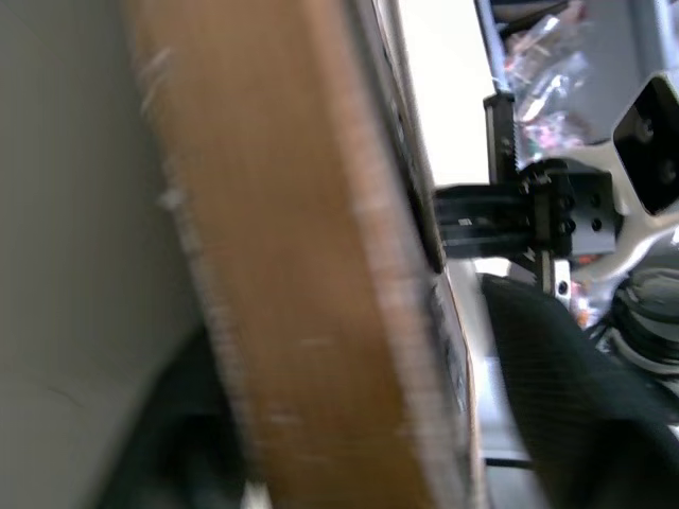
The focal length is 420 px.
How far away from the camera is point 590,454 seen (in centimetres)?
6.0

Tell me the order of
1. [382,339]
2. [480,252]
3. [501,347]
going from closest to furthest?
[382,339]
[501,347]
[480,252]

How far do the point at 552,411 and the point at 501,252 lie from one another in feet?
0.40

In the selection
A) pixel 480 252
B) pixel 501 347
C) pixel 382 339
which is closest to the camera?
pixel 382 339

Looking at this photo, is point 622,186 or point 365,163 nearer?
point 365,163

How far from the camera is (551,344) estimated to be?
70 millimetres

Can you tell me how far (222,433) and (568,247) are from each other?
0.16m

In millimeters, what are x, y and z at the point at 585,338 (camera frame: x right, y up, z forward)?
(42, -14, 70)

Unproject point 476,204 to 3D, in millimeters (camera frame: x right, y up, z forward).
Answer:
(57, 22, 175)

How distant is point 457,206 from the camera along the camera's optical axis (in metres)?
0.17

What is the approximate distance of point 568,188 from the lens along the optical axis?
0.18 metres

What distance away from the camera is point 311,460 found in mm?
60

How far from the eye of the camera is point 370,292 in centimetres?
5.6

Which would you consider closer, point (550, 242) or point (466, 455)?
point (466, 455)

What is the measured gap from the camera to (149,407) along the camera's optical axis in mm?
63

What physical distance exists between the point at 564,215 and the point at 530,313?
11.7 centimetres

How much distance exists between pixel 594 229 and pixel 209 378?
179 millimetres

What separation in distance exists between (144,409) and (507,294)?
7.2cm

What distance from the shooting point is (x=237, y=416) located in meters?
0.06

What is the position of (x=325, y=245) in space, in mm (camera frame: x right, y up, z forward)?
(-2, 1, 56)

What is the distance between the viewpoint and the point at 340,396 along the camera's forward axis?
0.188 feet

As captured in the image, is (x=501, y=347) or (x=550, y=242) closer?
(x=501, y=347)
